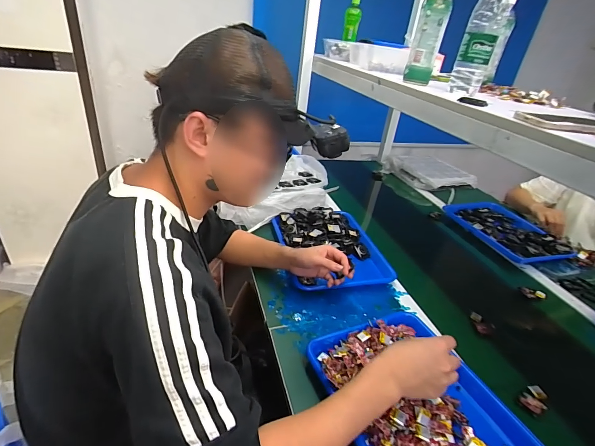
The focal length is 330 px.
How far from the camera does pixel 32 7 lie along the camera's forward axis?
109.0 cm

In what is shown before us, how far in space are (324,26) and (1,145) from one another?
1.46m

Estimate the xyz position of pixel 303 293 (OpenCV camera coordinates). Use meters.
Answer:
(0.012, 0.150, 0.705)

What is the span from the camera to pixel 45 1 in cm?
109.8

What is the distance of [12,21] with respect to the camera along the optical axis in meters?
1.09

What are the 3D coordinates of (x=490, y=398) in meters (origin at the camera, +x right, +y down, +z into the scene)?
(0.297, 0.271, 0.515)

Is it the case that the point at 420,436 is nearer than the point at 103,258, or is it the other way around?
the point at 103,258

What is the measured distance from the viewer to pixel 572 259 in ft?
2.79

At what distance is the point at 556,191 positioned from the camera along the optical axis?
1039mm

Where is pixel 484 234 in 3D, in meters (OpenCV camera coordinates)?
(0.521, 0.032, 0.931)

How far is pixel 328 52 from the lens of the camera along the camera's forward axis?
114.7 centimetres

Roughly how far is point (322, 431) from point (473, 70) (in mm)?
685

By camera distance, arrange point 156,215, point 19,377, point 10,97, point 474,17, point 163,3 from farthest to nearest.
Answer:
1. point 163,3
2. point 10,97
3. point 474,17
4. point 19,377
5. point 156,215

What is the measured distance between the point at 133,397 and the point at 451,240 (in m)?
0.93

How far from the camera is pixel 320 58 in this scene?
117.5 cm

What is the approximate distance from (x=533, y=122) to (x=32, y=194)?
5.535ft

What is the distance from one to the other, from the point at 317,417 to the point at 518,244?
0.77m

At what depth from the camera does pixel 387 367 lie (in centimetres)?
42.6

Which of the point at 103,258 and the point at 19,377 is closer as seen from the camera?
the point at 103,258

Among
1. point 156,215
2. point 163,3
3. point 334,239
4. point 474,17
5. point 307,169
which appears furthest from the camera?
point 163,3

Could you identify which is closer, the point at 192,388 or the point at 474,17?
the point at 192,388

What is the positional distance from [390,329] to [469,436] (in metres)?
0.19

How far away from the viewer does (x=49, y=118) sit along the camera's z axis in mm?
1263
